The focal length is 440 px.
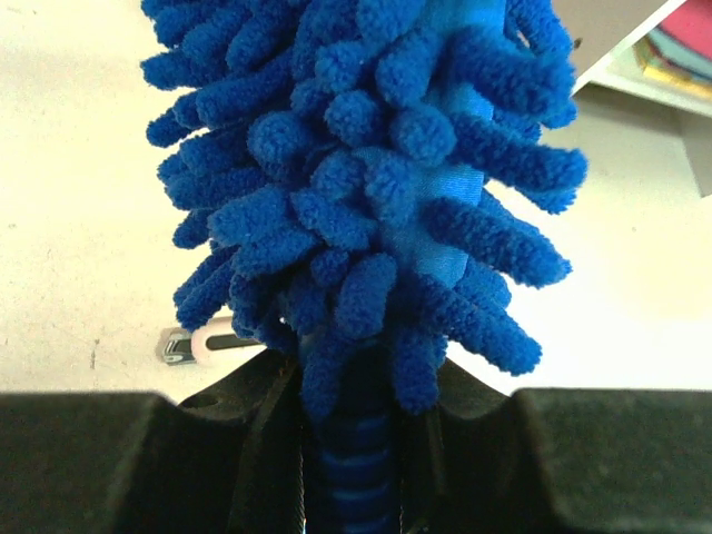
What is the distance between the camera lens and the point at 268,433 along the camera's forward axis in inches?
2.46

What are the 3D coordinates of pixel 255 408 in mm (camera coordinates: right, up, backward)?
(-16, -22, -68)

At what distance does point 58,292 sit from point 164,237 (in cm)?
7.0

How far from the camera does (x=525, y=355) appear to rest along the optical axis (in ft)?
0.246

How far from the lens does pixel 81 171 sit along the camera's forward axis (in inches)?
11.45

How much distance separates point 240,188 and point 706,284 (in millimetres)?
578

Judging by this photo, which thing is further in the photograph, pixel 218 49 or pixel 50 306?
pixel 50 306

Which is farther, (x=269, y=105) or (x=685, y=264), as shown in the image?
(x=685, y=264)

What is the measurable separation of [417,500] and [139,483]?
2.39 inches

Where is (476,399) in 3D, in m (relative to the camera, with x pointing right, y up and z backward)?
(0.020, -0.023, -0.074)

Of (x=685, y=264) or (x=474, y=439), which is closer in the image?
(x=474, y=439)

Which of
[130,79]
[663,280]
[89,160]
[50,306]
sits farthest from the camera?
[663,280]

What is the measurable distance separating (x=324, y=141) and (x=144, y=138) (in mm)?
283

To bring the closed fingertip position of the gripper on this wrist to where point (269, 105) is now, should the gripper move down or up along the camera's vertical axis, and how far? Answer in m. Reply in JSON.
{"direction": "up", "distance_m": 0.050}

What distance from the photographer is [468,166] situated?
0.265 feet

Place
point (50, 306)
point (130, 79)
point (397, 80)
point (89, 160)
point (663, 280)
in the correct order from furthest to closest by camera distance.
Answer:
1. point (663, 280)
2. point (130, 79)
3. point (89, 160)
4. point (50, 306)
5. point (397, 80)

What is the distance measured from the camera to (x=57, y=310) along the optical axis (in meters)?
0.261

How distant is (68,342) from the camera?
0.845ft

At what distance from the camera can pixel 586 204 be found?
0.458 m

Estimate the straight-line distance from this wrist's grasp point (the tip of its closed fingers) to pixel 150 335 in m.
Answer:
0.181

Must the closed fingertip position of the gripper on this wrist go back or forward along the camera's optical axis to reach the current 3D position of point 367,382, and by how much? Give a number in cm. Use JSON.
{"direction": "back", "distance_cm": 6.1}

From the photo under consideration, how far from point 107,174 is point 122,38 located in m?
0.118

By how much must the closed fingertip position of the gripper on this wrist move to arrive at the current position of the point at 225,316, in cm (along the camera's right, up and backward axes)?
(-8.6, -1.6, -14.4)

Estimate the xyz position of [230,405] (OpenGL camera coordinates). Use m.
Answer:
(-0.021, -0.023, -0.071)

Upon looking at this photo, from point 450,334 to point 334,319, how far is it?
0.073 ft

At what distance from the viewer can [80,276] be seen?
0.271m

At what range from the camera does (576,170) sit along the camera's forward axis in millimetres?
70
